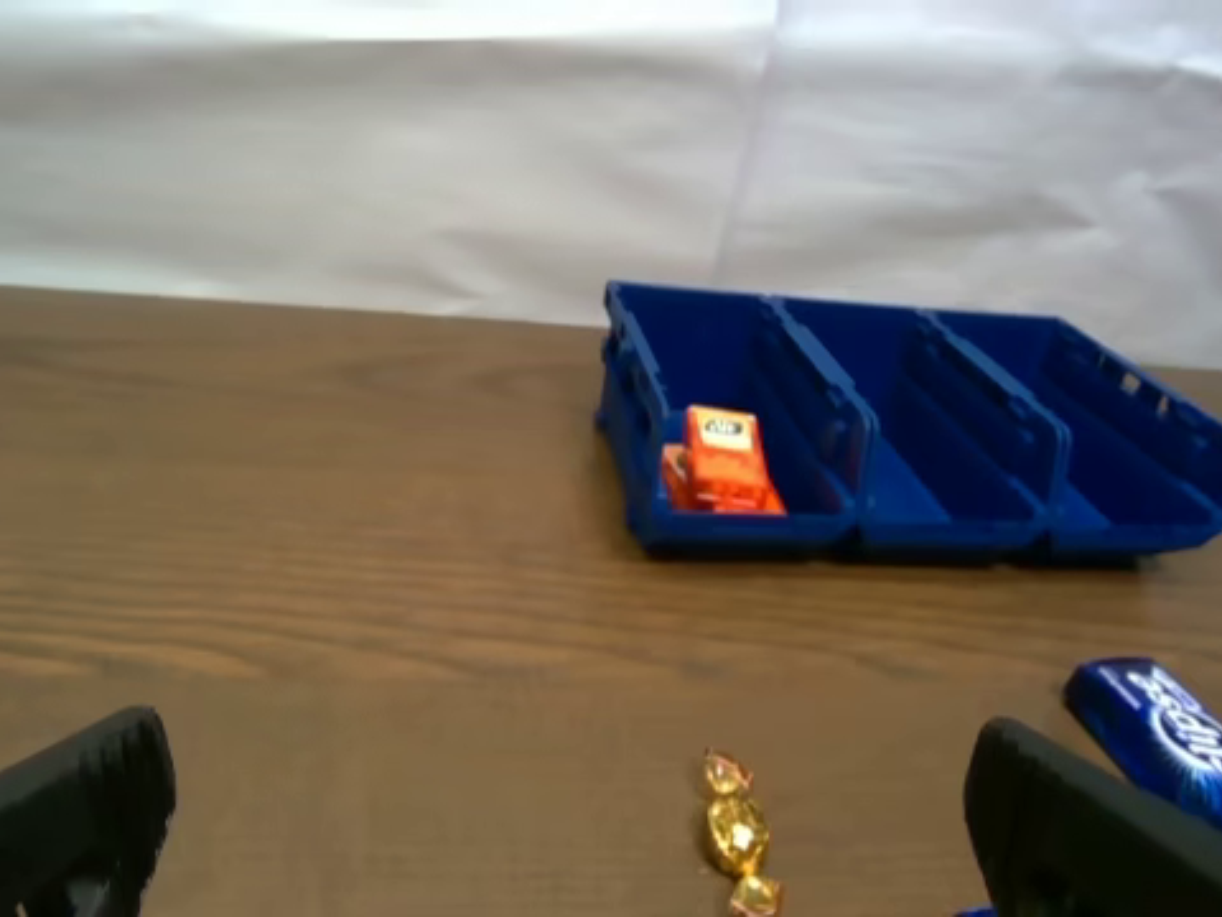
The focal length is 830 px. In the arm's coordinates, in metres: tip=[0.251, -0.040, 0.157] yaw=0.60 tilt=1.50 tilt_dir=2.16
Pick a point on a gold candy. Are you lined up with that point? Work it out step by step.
Gold candy: pixel (737, 826)
Spot straight below the gripper: below the picture
Offset right in the picture ≈ 0.073 m
Offset up in the picture ≈ 0.109 m
Picture right, in the arm's axes = (cos(yaw), sin(yaw)) = (cos(0.60), sin(0.60)) = (0.825, 0.565)
Picture up, in the arm's axes = (-sin(yaw), cos(yaw)) = (-0.565, 0.825)
Move = offset right × picture right + offset up × picture up = 0.073 × (0.825, 0.565) + 0.109 × (-0.565, 0.825) = (-0.001, 0.131) m
Target = tip + move = (0.251, -0.040) + (-0.001, 0.131) = (0.250, 0.091) m
Length of the move = √((-0.001)² + 0.131²) = 0.131 m
Lined up (within 0.02 m)? 0.131 ≥ 0.02, so no
